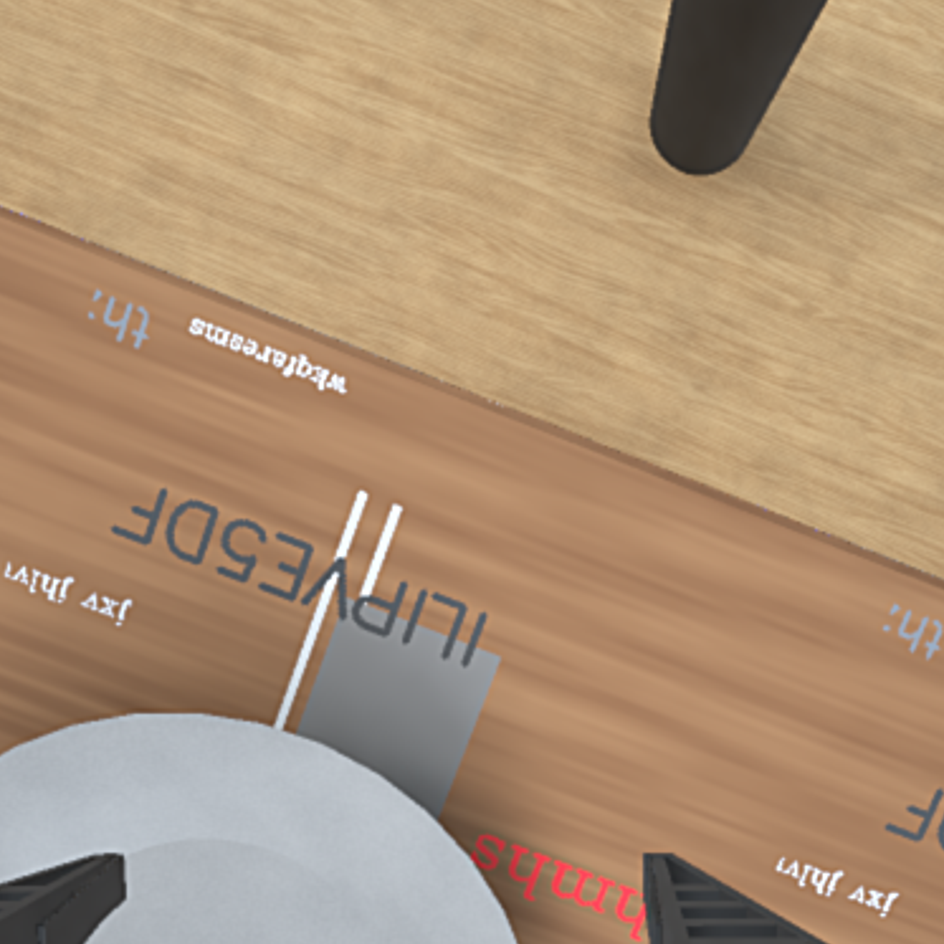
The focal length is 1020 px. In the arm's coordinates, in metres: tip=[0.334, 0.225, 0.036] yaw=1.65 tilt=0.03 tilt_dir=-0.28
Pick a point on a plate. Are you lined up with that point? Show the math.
Plate: pixel (236, 942)
Where the gripper would land: (463, 704)
Gap right in the picture ≈ -0.053 m
Gap up in the picture ≈ -0.055 m
Picture right, in the arm's axes = (cos(yaw), sin(yaw)) = (cos(1.65), sin(1.65)) = (-0.079, 0.997)
Picture up, in the arm's axes = (-sin(yaw), cos(yaw)) = (-0.997, -0.079)
Move = gap right × picture right + gap up × picture up = -0.053 × (-0.079, 0.997) + (-0.055) × (-0.997, -0.079) = (0.059, -0.048) m
New position = tip + move = (0.334, 0.225) + (0.059, -0.048) = (0.393, 0.177) m
Distance to move = √(0.059² + (-0.048)²) = 0.076 m
Lined up (within 0.02 m)? 0.076 ≥ 0.02, so no
